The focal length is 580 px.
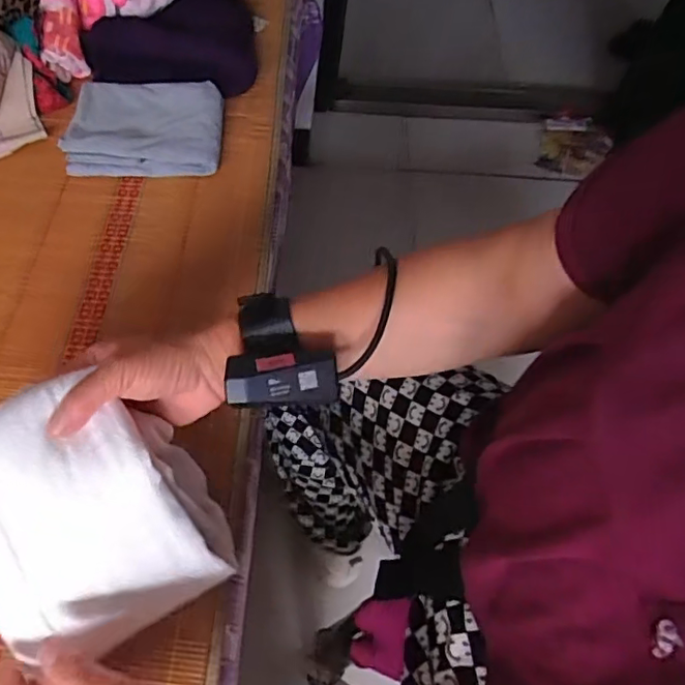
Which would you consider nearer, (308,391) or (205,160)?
(308,391)

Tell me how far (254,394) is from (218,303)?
0.960 ft

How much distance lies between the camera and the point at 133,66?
0.678 meters

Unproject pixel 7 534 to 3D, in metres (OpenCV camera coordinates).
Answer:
(-0.209, 0.118, 0.351)

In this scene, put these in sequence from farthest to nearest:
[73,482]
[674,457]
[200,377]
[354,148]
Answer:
[354,148] → [200,377] → [73,482] → [674,457]

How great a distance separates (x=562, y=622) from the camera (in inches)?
10.51

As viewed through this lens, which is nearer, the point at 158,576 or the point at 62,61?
the point at 158,576

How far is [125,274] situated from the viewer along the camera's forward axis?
59.0 cm

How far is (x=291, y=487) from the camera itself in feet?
2.799

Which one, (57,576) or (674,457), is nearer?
(674,457)

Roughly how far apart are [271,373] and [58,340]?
0.297m

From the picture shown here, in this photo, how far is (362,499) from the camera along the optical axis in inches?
23.33

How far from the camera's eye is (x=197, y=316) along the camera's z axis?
0.611 m

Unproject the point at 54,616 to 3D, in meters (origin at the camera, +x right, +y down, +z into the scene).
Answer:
(-0.186, 0.173, 0.373)

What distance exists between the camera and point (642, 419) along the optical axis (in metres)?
0.243

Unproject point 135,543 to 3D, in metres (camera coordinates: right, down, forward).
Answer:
(-0.133, 0.125, 0.371)

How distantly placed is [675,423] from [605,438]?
27mm

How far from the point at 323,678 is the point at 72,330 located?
51.8cm

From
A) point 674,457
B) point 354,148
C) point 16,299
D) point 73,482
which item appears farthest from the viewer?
point 354,148

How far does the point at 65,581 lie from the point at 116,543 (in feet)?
0.132

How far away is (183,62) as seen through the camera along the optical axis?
0.678 metres

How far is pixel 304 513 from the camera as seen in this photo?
2.830 feet

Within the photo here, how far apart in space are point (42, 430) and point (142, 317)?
24.5 cm
